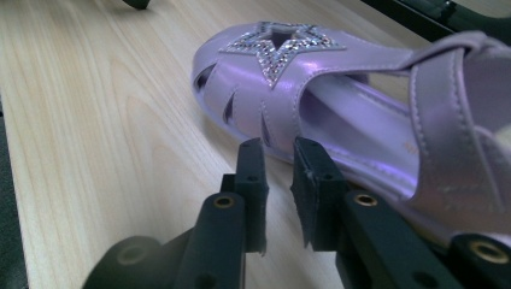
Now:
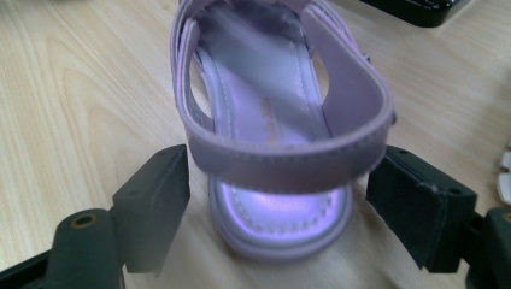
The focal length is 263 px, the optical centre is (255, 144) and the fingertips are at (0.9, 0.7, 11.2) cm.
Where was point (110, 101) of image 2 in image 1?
[173, 139]
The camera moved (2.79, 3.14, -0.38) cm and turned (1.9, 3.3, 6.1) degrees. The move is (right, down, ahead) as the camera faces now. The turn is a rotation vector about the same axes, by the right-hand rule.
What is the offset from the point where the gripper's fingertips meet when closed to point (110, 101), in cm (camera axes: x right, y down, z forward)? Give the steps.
Same point in image 1: (173, 139)
Lens distortion: small
Without the rotation = (173, 139) rotated by (-1.9, -3.3, -6.1) degrees = (156, 157)
Disparity in y = 157 − 101 = 56 px
Pixels from centre = 157 − 144 = 13 px
Depth = (focal length × move down − pixels from centre × move ahead) ÷ disparity = (263 × 3.14 − 13 × (-0.38)) ÷ 56 = (825.82 − (-4.94)) ÷ 56 = 830.76 ÷ 56 = 14.8 cm
Right of the camera = (x − centre x) × depth ÷ focal length = (110 − 255) × 14.8 ÷ 263 = -8.2 cm
Down from the camera = (y − centre y) × depth ÷ focal length = (101 − 144) × 14.8 ÷ 263 = -2.4 cm
From the fingertips = (right, down, depth) − fingertips = (-8.2, -2.4, 14.8) − (0.9, 0.7, 11.2) = (-9.1, -3.1, 3.6) cm
Would closing now pinch that exact spot? no
